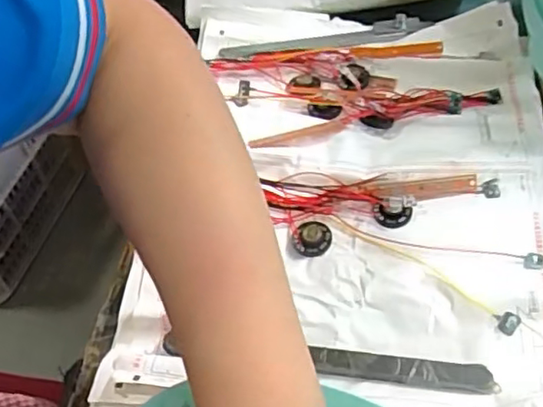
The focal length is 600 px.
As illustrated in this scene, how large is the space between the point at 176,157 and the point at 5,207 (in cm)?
103.1

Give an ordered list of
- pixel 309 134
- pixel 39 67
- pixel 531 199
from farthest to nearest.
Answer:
pixel 309 134 > pixel 531 199 > pixel 39 67

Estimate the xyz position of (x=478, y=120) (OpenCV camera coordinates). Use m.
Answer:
(0.163, -0.066, 0.468)

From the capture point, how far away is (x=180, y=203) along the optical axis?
0.260 meters

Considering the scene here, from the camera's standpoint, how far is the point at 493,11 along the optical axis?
54.1cm

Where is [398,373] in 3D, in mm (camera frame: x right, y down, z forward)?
(77, 102, 353)

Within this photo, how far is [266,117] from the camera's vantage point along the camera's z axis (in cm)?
48.6

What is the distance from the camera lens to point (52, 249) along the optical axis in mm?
1343

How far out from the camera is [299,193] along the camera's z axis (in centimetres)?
43.5

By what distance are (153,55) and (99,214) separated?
1204mm

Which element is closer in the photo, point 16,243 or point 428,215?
point 428,215

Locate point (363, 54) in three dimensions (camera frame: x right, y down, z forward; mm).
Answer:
(79, -127, 519)

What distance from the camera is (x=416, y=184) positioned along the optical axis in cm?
43.4

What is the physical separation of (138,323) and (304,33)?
13.06 inches

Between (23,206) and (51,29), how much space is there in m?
1.082

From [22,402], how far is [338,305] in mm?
230

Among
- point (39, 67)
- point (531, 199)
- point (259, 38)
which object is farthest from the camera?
point (259, 38)

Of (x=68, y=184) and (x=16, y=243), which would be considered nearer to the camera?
(x=16, y=243)

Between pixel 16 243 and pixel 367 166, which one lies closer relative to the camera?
pixel 367 166

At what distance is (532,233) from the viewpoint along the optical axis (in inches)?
15.86

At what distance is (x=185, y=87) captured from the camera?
0.877 ft

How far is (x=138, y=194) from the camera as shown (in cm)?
26.5

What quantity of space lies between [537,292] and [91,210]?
120.7 cm
